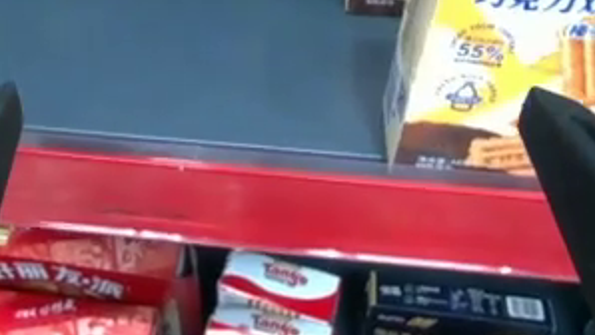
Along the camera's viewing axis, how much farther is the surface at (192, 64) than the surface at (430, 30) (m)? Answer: From the viewpoint, the surface at (192, 64) is farther than the surface at (430, 30) by approximately 0.101 m.
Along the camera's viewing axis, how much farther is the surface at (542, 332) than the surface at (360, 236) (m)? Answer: From the viewpoint, the surface at (542, 332) is farther than the surface at (360, 236) by approximately 0.314 m.
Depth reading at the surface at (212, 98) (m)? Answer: In this image, the depth of the surface at (212, 98) is roughly 0.308 m.
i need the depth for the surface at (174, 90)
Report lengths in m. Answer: In this image, the depth of the surface at (174, 90) is roughly 0.310 m.
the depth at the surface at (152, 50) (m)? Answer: The surface at (152, 50) lies at roughly 0.330 m from the camera.
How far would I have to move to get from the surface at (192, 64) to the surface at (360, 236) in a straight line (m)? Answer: The segment joining the surface at (192, 64) and the surface at (360, 236) has a length of 0.119 m.
